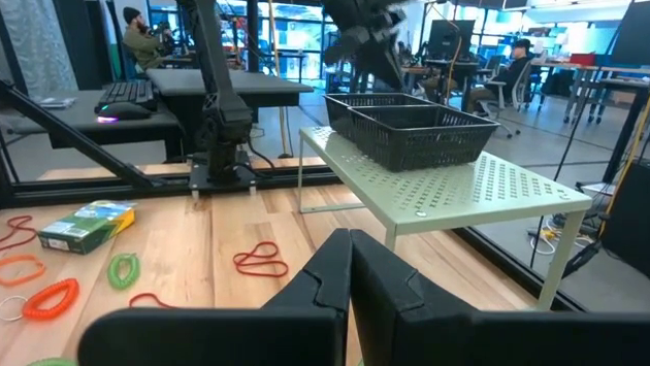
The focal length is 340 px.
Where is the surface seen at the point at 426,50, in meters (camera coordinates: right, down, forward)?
(1.341, -1.756, 4.410)

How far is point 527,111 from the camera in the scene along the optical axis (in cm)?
489.9

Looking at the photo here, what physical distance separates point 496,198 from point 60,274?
1.687ft

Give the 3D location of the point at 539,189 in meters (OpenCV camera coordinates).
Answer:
(0.227, 0.007, 0.353)

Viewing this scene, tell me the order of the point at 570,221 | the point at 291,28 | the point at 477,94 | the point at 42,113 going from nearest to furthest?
the point at 570,221, the point at 42,113, the point at 291,28, the point at 477,94

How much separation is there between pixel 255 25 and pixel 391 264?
153.6 cm

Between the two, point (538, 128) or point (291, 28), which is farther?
point (538, 128)

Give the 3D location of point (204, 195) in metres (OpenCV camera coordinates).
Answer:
(-0.232, 0.024, 0.640)

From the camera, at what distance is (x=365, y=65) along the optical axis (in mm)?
457

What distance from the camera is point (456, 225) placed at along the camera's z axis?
0.29m

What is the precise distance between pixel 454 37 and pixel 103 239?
4642 mm

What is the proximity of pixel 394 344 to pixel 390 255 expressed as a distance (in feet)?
0.09

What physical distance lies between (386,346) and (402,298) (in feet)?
0.04

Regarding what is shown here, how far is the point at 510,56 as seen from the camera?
431.4 cm

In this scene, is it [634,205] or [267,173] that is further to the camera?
[634,205]

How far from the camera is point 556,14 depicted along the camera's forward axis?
160.24 inches

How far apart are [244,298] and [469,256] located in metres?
0.33

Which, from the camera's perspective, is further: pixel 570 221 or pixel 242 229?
pixel 242 229

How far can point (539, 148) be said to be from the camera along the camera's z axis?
157.28 inches

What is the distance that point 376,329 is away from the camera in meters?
0.07

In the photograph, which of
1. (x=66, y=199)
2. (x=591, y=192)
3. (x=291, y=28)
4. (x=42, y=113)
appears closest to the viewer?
(x=42, y=113)

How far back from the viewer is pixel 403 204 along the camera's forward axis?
30.3 cm

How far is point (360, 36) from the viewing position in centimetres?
38.1
